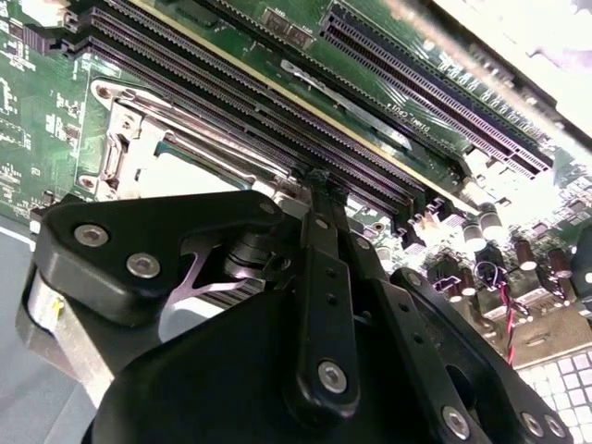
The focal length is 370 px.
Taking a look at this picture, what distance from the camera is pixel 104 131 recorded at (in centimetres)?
15.3

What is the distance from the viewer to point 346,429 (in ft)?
0.20

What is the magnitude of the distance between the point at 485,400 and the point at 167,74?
0.14 metres

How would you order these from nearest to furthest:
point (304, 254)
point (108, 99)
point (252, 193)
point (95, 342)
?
point (95, 342) < point (304, 254) < point (252, 193) < point (108, 99)

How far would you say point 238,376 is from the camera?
6.3 centimetres

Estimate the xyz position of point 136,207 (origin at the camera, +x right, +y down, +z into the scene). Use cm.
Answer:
(-3.7, -0.3, 8.5)

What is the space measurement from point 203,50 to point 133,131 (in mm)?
46

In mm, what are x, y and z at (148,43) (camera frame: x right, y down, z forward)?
(-48, -58, 120)

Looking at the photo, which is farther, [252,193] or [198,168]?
[198,168]

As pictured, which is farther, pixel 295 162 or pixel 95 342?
pixel 295 162

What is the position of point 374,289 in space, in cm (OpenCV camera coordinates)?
(2.1, 1.8, 9.6)

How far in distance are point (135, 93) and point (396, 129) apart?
0.317ft

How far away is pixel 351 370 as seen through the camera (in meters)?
0.07

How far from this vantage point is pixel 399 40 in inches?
4.32

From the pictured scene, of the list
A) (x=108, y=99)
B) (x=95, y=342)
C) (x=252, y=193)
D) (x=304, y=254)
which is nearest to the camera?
(x=95, y=342)

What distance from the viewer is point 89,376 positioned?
68 mm

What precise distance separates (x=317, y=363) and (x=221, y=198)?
2.29 inches

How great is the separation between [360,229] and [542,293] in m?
0.08

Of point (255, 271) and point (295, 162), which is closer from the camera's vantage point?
point (255, 271)

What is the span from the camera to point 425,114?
12.6cm

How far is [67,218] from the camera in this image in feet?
0.24

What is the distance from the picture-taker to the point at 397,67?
0.346 feet

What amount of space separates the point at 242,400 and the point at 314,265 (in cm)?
3.8
